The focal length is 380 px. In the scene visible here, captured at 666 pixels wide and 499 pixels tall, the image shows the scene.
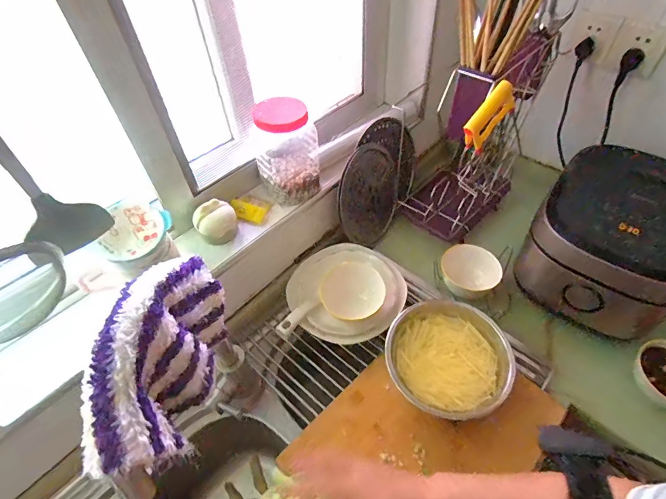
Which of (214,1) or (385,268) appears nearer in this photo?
(214,1)

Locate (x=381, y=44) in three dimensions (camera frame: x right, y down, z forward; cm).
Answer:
(10.6, -43.8, 80.6)

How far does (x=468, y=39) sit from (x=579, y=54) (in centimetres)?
35.8

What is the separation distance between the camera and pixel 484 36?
1.732ft

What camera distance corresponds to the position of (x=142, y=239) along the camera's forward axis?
0.552m

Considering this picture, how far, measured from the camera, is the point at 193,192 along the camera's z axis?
0.638 meters

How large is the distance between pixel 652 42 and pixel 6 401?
1210mm

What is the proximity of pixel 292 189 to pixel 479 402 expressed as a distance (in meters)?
0.452

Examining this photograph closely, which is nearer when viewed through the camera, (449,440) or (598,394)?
(449,440)

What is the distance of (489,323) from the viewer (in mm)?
622

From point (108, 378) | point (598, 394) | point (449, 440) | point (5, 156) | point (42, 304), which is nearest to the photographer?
point (108, 378)

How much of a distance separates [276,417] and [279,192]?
38.2cm

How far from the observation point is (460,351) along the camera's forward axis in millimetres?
595

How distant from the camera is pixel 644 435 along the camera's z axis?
627 mm

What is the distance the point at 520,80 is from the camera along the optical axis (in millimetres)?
672

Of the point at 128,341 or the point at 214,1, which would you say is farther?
the point at 214,1

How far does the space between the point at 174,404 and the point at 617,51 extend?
91.3cm

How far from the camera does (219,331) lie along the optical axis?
1.494 ft

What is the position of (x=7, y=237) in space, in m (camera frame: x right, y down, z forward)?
(-0.400, -0.015, 0.492)

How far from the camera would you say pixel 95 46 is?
1.435ft

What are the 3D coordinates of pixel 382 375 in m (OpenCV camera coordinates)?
(0.082, 0.208, 0.617)

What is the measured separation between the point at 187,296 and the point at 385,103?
71.4cm

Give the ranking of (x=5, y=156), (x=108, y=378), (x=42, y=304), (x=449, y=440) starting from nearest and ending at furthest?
(x=108, y=378) → (x=5, y=156) → (x=42, y=304) → (x=449, y=440)
